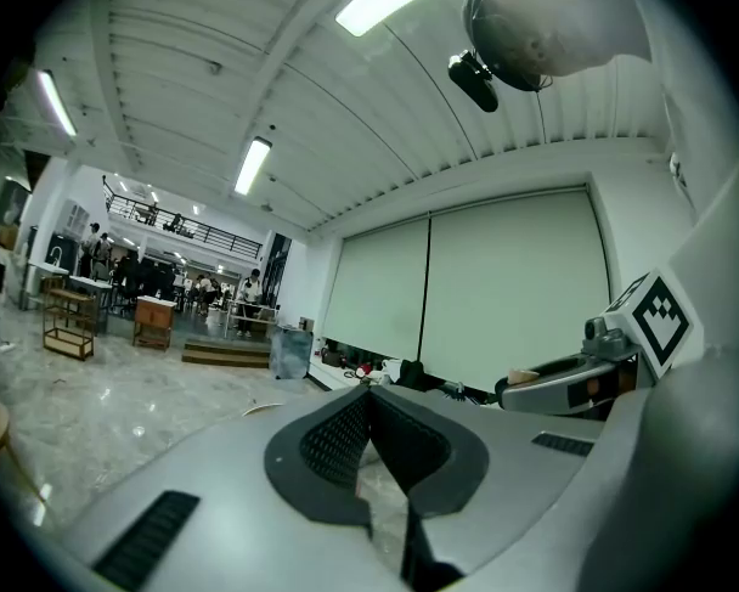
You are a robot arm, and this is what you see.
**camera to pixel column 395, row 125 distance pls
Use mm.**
1301 millimetres

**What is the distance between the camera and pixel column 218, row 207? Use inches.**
99.9 inches

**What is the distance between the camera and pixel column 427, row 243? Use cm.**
207.2 centimetres

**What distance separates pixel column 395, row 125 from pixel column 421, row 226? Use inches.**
46.2 inches

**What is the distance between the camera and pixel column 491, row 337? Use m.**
1.415 metres

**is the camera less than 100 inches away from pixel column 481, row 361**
yes

